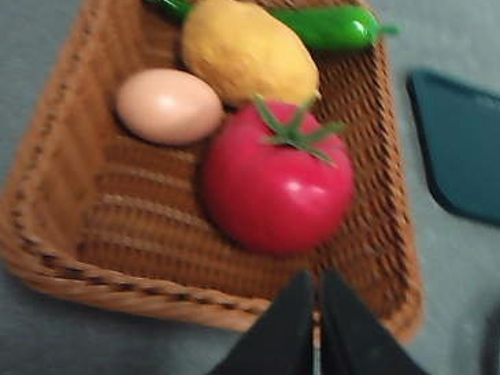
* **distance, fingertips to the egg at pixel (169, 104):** 0.240 m
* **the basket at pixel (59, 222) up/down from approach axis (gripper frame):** 0.065 m down
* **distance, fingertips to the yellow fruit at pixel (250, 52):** 0.267 m
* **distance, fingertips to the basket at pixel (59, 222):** 0.203 m
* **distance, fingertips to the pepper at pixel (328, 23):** 0.329 m
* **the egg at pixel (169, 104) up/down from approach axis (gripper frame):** 0.032 m down
